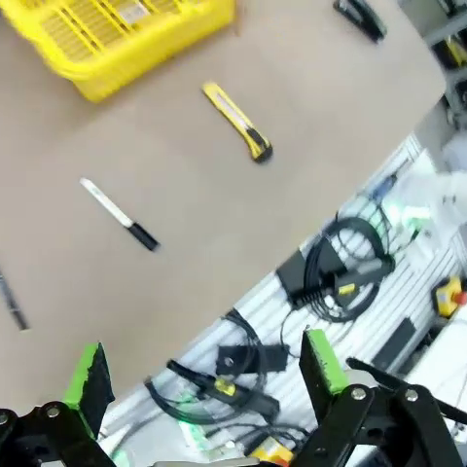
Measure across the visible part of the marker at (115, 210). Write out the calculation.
Physical size ≈ 13.9 cm
Edges: (81, 178), (156, 249)
Size in the image = √((156 − 81)² + (249 − 178)²) = 103 px
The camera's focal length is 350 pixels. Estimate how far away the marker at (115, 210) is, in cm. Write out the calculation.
Depth = focal length × physical size / size in the image = 350 × 13.9 / 103 = 47.2 cm
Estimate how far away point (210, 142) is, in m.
0.492
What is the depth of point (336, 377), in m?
0.102
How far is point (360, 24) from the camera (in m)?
0.542
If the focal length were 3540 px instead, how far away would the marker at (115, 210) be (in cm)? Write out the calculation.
Depth = focal length × physical size / size in the image = 3540 × 13.9 / 103 = 477.7 cm
